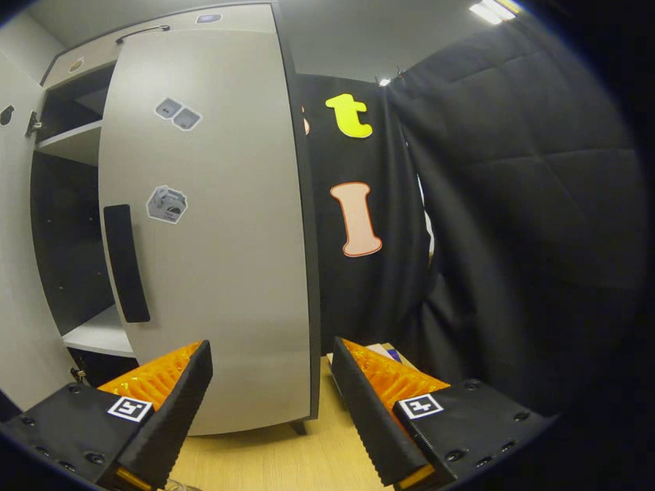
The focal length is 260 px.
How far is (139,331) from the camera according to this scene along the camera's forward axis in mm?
255

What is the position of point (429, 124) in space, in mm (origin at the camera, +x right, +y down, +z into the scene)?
(431, -517, 836)

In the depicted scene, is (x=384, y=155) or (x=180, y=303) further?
(x=384, y=155)

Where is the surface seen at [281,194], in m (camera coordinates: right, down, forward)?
(-0.054, -0.071, 0.299)

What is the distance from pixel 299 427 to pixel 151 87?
0.843 m

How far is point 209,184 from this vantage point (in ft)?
0.867

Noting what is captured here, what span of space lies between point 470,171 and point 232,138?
2.560ft

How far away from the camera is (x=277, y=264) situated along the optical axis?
0.310 meters

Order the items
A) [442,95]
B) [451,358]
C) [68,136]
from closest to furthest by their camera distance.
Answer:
[68,136], [442,95], [451,358]

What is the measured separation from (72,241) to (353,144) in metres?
1.026

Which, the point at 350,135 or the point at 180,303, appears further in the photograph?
the point at 350,135

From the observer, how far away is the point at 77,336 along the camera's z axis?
11.18 inches

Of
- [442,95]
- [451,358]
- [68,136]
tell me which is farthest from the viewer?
[451,358]

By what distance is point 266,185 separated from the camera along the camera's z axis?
0.290 metres

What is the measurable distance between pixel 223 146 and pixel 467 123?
0.814 m

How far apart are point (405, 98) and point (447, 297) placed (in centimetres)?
95.5

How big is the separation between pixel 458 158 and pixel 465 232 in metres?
0.293

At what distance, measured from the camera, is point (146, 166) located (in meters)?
0.231

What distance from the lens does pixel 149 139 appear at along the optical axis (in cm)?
22.6

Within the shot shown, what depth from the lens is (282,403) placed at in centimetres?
35.5

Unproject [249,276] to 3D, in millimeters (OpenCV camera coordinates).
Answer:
(-95, 44, 299)

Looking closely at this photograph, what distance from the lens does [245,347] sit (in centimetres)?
31.3

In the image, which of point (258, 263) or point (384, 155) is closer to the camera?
point (258, 263)
